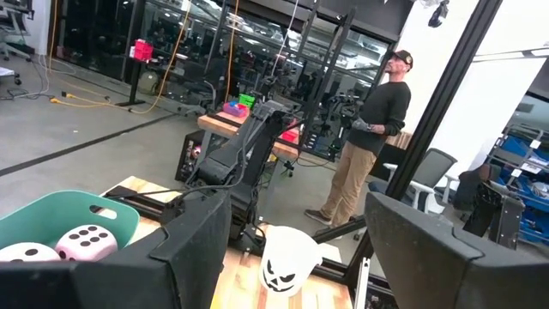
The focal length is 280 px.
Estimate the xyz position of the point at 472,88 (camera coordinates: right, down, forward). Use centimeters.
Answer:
(266.3, -92.7, 373.8)

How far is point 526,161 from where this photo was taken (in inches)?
145.83

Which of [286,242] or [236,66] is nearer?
[286,242]

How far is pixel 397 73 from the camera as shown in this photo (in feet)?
7.816

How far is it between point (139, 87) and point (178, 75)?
2.563ft

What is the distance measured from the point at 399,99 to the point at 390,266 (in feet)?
8.122

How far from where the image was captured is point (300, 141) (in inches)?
89.61

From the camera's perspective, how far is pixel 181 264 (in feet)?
0.205

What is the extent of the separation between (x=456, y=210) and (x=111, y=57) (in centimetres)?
593.7

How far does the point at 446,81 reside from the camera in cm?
62.4

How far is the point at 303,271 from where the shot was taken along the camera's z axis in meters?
0.656

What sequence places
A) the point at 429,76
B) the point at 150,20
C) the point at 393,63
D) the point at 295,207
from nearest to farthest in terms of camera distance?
the point at 393,63
the point at 295,207
the point at 429,76
the point at 150,20

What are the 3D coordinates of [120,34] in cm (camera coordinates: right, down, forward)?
(-263.1, -206.6, 465.2)

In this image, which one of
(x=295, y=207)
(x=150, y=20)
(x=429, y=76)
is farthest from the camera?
(x=150, y=20)

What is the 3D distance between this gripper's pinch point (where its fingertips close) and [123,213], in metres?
0.609

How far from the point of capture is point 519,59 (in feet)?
10.705

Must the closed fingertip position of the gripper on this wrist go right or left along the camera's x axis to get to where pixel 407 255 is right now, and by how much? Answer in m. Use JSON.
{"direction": "right", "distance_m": 0.027}

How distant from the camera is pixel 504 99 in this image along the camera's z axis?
3.650 m

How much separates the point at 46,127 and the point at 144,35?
2.447 meters

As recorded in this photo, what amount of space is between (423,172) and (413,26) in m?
2.505

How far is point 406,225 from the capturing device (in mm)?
79

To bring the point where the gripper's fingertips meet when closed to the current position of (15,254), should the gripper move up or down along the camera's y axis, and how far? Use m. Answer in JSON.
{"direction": "down", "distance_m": 0.140}

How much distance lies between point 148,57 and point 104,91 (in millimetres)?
1106

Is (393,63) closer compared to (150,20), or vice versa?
(393,63)

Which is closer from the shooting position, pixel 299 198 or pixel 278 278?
pixel 278 278

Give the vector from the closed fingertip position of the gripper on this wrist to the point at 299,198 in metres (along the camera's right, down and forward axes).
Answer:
(0.273, 0.480, 3.236)

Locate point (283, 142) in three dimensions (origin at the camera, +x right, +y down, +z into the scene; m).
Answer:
(0.056, -0.109, 2.141)
